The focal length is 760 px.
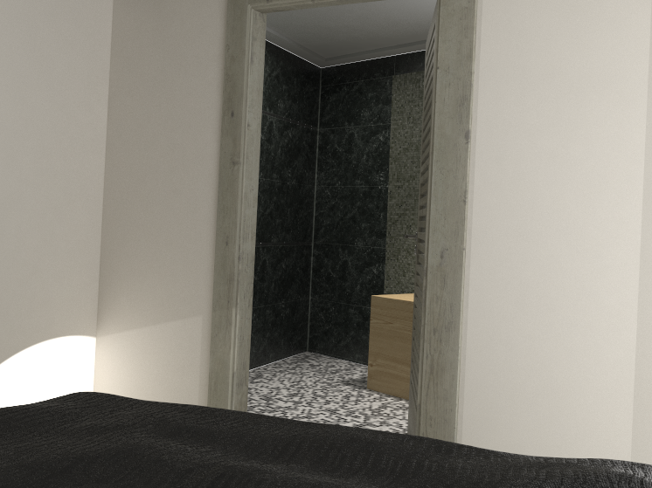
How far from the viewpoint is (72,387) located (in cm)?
468

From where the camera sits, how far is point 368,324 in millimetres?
6935

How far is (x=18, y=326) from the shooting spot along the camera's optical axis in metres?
4.28

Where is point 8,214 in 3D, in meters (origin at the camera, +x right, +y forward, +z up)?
(-1.64, 4.16, 0.16)

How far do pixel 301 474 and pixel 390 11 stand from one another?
14.7 feet

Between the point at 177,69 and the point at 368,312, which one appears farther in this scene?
the point at 368,312

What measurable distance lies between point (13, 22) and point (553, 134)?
281 cm

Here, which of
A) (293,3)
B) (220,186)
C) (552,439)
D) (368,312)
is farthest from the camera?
(368,312)

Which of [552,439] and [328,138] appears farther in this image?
[328,138]

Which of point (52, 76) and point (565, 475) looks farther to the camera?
point (52, 76)

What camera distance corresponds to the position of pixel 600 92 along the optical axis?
321 cm

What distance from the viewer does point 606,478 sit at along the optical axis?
1496mm

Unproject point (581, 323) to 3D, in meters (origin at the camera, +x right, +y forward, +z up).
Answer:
(1.12, 3.25, -0.35)

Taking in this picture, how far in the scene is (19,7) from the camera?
413 cm

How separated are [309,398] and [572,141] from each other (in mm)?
3073

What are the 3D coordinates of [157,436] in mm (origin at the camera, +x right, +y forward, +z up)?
(-378, 1801, -438)

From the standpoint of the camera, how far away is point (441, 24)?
11.5 feet

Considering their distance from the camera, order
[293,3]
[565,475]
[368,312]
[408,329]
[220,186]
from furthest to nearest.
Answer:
[368,312]
[408,329]
[220,186]
[293,3]
[565,475]

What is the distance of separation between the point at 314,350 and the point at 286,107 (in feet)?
7.75

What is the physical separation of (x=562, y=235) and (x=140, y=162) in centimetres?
256

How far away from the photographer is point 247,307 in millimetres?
4274

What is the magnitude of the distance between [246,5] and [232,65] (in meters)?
0.33

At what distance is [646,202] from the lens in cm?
314
